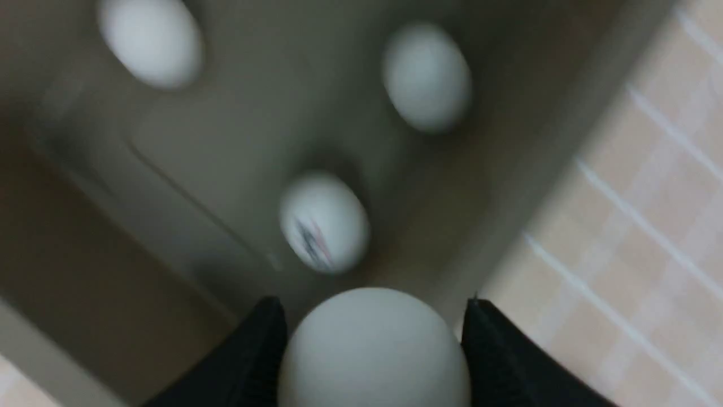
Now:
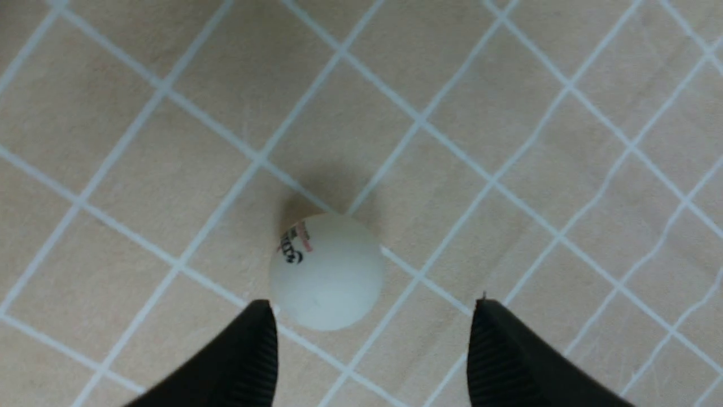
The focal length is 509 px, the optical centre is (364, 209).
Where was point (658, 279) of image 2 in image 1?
out of view
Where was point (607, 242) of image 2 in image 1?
out of view
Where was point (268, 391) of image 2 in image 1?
on the gripper
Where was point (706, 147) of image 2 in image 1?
out of view
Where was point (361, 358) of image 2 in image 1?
out of view
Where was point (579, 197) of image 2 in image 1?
out of view
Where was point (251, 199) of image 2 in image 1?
hidden
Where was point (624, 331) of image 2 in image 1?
out of view
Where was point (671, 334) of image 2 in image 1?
out of view
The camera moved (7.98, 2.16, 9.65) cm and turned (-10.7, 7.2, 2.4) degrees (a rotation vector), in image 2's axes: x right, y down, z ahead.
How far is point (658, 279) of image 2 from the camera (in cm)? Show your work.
Match in image 1: out of view, so can't triangulate
Depth by eye ≈ 22.8 cm
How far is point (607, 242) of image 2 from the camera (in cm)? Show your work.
Match in image 1: out of view, so can't triangulate
Depth by eye ≈ 21.9 cm
